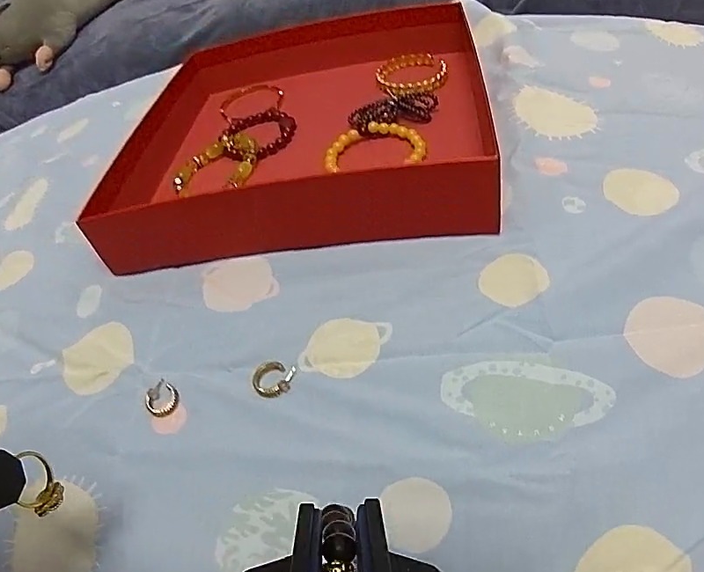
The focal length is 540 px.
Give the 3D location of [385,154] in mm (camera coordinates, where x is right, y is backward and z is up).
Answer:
(22, -354, 88)

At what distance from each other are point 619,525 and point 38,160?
611mm

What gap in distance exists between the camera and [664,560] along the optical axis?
0.515 ft

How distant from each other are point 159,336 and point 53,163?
1.101ft

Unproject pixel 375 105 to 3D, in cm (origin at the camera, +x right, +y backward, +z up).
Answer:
(1.7, -38.2, 13.2)

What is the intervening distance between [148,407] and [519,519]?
0.599 ft

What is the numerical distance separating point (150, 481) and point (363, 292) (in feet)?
0.456

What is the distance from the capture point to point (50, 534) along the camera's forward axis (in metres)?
0.218

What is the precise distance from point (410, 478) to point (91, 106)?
586 millimetres

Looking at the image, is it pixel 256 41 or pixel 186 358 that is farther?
pixel 256 41

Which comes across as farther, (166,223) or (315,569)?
(166,223)

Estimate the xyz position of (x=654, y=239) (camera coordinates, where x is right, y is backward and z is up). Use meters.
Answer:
(0.160, -0.260, 0.031)

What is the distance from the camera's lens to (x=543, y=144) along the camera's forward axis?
328mm

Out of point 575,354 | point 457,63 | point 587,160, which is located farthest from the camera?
point 457,63

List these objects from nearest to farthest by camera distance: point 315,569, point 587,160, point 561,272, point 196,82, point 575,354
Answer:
point 315,569, point 575,354, point 561,272, point 587,160, point 196,82

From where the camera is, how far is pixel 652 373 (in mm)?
210

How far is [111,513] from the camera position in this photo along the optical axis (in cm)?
22.0

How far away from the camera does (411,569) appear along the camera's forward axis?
0.088 metres

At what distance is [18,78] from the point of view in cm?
103.3

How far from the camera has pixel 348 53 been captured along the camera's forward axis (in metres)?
0.452

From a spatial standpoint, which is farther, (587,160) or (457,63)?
(457,63)

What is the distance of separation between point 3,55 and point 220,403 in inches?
47.89

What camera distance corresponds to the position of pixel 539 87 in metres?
0.374
